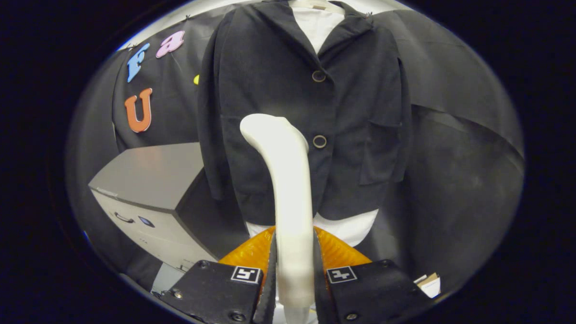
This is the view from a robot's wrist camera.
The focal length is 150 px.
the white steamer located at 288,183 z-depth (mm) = 120
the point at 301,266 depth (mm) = 89
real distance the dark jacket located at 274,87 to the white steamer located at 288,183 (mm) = 174
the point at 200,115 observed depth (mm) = 233
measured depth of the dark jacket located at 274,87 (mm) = 208
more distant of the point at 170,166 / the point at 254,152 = point at 170,166
